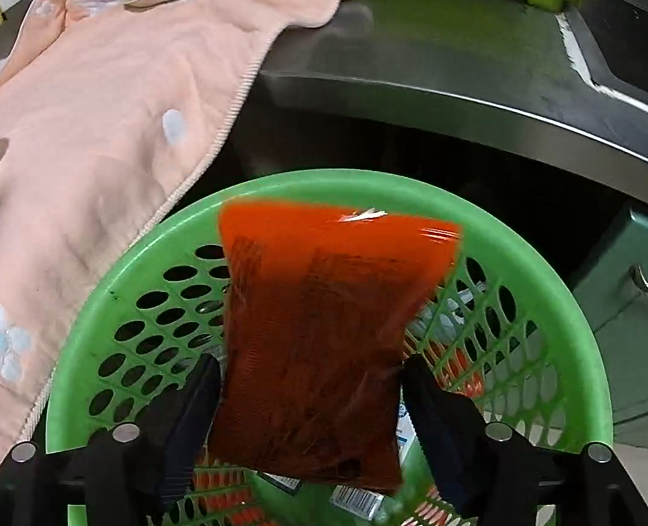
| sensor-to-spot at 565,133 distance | 17cm. |
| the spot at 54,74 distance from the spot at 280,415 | 45cm. |
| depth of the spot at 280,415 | 10cm. |
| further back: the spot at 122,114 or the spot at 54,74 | The spot at 54,74. |
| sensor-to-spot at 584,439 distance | 12cm. |
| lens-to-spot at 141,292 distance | 19cm. |
